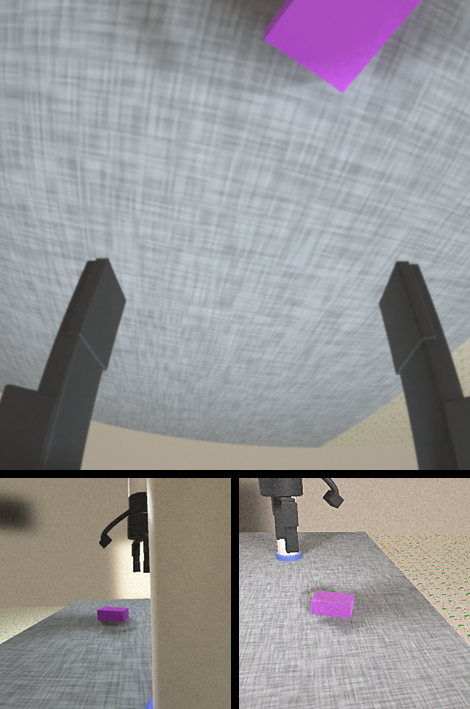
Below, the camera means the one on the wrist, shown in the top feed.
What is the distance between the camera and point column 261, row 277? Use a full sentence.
From where the picture was taken, point column 261, row 277 is about 34.9 centimeters away.
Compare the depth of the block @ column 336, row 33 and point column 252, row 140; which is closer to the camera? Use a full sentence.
Weighing the block @ column 336, row 33 against point column 252, row 140 for camera distance, the nearer is the block @ column 336, row 33.
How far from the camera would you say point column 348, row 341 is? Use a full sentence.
Along the camera's viewing axis, point column 348, row 341 is 42.8 centimeters out.
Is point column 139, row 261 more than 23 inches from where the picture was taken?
No.
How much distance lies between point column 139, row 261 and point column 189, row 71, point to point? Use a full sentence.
Point column 189, row 71 lies at a distance from point column 139, row 261 of about 19.8 centimeters.
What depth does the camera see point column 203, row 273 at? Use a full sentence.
From where the picture was taken, point column 203, row 273 is about 34.9 centimeters away.
